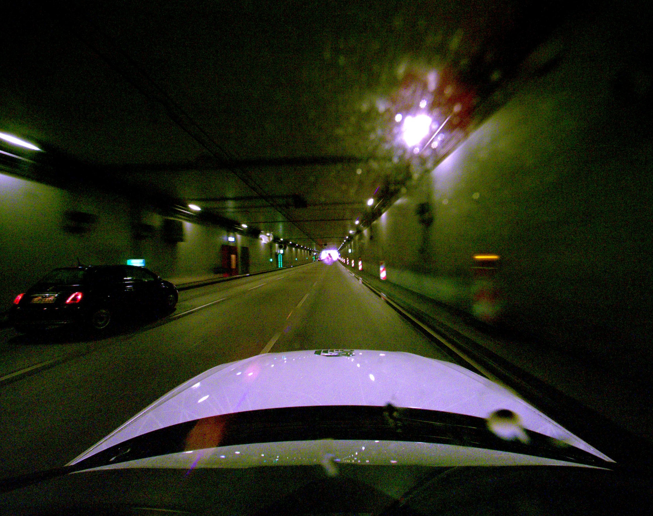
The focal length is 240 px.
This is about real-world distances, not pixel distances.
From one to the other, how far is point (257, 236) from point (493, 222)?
92.5 ft

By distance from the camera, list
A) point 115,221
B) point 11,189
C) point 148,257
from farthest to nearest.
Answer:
point 148,257 → point 115,221 → point 11,189

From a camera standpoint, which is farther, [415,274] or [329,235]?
[329,235]

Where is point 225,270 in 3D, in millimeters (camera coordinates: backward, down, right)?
(-20068, 1101, -8684)

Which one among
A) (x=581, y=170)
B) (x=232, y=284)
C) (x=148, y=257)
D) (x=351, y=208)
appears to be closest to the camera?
(x=581, y=170)

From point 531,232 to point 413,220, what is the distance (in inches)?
231

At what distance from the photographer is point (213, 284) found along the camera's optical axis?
15103 mm

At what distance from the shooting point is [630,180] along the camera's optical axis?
2.64m

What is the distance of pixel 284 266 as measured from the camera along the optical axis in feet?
143

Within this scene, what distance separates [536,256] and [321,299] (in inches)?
262

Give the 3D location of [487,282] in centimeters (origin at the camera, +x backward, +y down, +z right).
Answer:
(-463, 48, 297)

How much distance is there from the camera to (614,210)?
2.79 meters

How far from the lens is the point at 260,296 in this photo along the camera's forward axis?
1017cm

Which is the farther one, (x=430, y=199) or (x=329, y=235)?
(x=329, y=235)

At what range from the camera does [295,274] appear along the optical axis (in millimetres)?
23938

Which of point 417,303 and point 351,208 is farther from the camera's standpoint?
point 351,208

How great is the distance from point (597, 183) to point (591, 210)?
12.4 inches

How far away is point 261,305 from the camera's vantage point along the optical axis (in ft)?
26.6

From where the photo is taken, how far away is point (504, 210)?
4566 millimetres

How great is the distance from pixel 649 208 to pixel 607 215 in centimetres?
38

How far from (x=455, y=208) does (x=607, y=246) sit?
372 cm

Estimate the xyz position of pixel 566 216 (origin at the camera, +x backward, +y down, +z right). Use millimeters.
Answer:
(-3361, -549, 3244)

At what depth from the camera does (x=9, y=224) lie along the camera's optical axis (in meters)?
7.02
